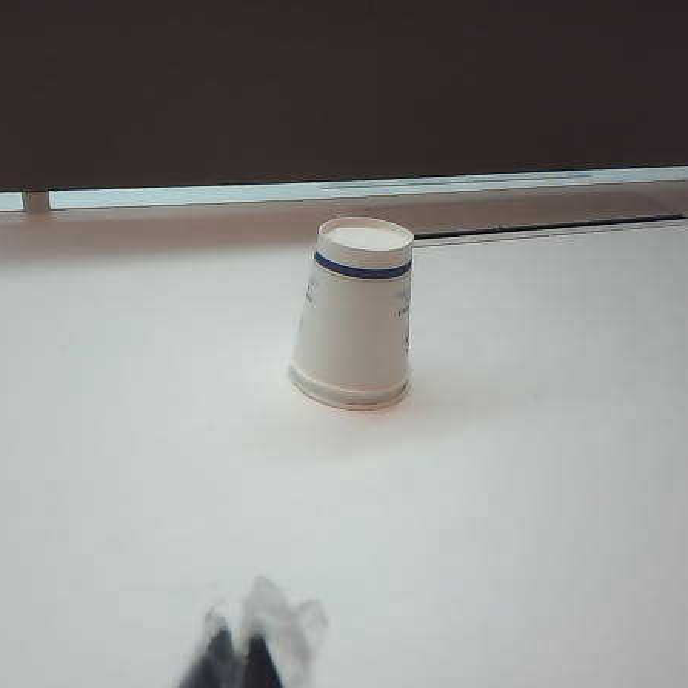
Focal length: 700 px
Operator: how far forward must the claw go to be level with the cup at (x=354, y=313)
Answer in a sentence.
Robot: The fingertips would draw level with the cup at (x=354, y=313) after a forward move of 290 mm.
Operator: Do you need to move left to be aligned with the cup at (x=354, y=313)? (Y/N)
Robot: N
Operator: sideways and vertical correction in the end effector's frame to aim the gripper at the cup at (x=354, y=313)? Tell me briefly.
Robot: You'd move 35 mm right and 80 mm down.
